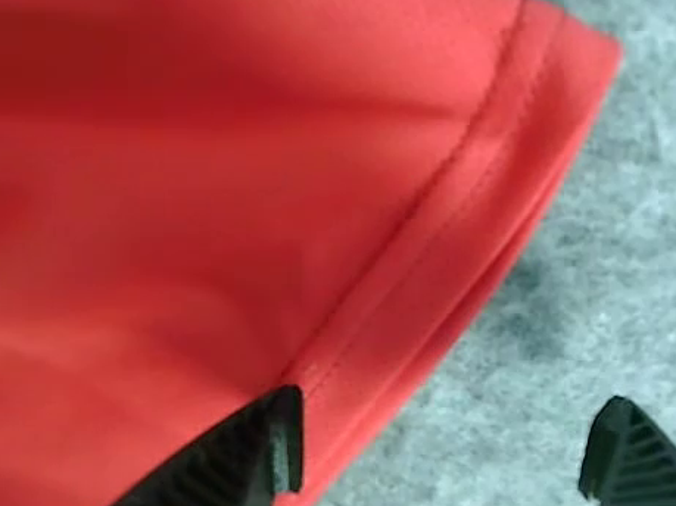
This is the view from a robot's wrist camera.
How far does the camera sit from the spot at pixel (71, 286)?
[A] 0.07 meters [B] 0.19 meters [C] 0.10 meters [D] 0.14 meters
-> D
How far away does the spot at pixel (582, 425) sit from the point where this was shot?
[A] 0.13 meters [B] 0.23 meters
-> A
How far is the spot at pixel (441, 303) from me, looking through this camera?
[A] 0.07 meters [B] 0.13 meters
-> B
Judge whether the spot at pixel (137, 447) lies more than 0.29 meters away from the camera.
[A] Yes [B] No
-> B
